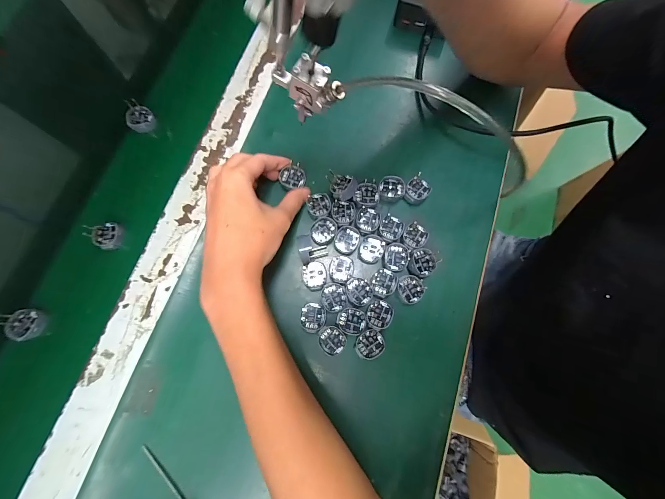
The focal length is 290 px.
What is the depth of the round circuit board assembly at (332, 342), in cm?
27.5
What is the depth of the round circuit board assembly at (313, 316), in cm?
27.7
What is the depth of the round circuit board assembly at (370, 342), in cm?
27.2
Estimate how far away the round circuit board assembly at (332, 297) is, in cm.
28.3
